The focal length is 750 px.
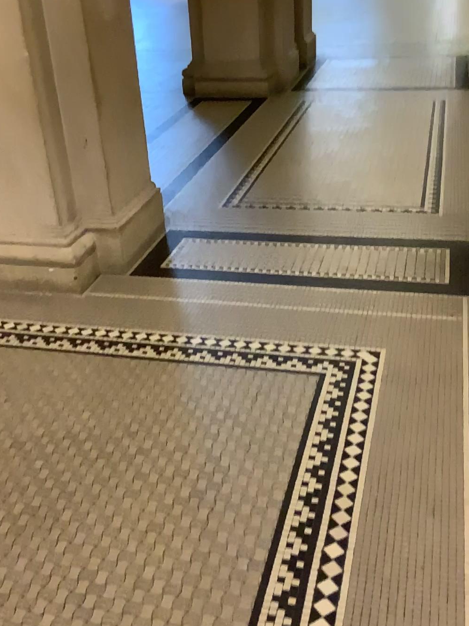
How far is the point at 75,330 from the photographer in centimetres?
313

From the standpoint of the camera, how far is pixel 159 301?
3.36 metres

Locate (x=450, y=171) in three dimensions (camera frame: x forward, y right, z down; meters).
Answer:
(4.65, 1.34, -0.87)

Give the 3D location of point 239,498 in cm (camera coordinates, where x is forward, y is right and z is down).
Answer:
(219, 2, 55)

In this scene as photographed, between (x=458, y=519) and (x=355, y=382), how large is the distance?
0.73 metres

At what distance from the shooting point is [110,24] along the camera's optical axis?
3359 mm

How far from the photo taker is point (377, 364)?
2.78 metres

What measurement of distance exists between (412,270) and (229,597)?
205cm

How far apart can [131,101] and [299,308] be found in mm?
1401

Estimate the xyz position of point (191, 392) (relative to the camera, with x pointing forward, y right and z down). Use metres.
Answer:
(2.70, -0.16, 0.29)

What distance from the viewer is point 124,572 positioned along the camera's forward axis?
196cm

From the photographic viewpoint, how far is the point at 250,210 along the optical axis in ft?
14.1

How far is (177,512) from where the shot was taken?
7.07 feet

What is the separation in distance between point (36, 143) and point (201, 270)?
954mm

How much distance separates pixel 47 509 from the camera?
2.19 meters

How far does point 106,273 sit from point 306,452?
5.43ft

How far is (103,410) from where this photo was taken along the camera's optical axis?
264 cm
